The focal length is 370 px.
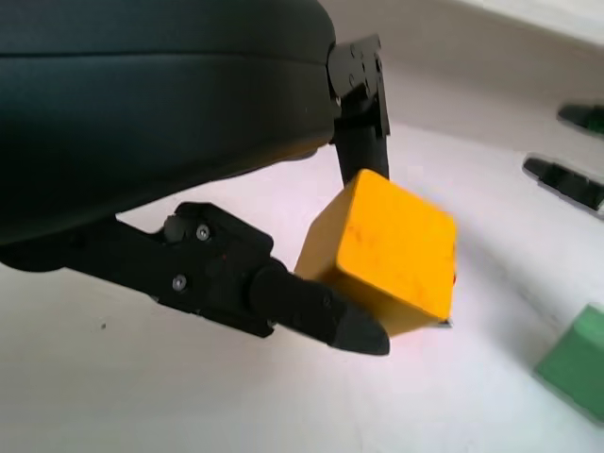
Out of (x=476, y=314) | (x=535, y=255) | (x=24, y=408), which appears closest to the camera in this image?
(x=24, y=408)

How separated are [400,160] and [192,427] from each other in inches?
14.94

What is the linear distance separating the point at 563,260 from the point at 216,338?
36.2cm

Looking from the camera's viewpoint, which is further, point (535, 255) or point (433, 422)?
point (535, 255)

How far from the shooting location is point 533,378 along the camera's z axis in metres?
0.242

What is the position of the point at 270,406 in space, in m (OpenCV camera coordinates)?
(-0.016, 0.094, 0.190)

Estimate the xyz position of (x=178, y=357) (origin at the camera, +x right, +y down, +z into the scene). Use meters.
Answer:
(-0.066, 0.071, 0.197)

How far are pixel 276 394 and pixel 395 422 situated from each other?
0.219ft

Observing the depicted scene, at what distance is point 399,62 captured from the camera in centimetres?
60.3

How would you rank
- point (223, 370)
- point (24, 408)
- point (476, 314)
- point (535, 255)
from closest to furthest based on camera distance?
point (24, 408), point (223, 370), point (476, 314), point (535, 255)

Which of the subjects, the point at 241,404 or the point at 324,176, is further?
the point at 324,176

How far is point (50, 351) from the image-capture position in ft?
0.579

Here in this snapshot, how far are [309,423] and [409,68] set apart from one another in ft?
1.915

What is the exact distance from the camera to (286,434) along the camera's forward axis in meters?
0.180

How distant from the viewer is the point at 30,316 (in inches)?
7.42

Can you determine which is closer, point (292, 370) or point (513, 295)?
point (292, 370)

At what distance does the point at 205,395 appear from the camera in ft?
0.600

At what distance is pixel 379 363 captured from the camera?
0.227 metres

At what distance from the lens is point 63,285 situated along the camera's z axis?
21.1cm

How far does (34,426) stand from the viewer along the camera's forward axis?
150 millimetres

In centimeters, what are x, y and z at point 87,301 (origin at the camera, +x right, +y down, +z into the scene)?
(-12.1, 4.4, 20.6)

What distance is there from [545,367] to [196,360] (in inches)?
8.95
